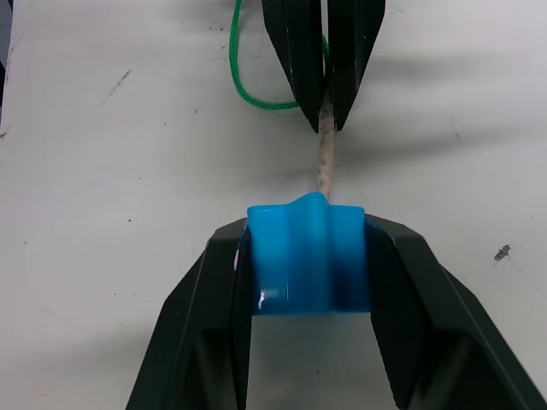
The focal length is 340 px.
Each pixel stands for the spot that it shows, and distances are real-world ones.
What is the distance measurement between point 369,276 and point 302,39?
6.8cm

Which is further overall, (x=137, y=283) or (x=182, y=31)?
(x=182, y=31)

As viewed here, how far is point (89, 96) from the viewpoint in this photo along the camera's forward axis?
5.21 inches

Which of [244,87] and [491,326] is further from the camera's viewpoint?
[244,87]

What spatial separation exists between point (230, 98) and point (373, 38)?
56 mm

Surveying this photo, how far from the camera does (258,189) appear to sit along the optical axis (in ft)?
0.374

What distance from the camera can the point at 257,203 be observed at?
4.41 inches

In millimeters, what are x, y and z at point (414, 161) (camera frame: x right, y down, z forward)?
(50, -15, 119)

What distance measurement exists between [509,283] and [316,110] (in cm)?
8.3

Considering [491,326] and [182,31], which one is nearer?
[491,326]

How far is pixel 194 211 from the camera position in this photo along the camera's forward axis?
0.367ft

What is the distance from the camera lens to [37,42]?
5.59 inches

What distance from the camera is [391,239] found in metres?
0.073

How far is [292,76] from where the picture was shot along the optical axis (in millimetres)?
102

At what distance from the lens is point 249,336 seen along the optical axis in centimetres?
7.5

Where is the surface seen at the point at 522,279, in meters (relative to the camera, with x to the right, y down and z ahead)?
(0.080, 0.025, 0.106)

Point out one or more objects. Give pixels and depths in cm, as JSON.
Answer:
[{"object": "blue plastic cube", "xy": [308, 254], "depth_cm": 8.2}]

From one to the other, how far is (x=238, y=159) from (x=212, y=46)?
5.7 centimetres
